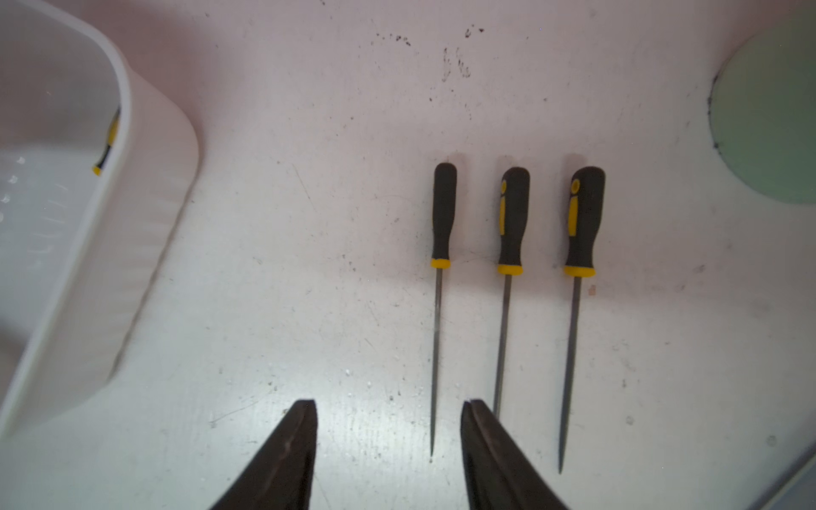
### Distance between end-effector fingertips and the white storage box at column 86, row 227? Answer in centimeters. Return JSON.
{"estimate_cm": 18.5}

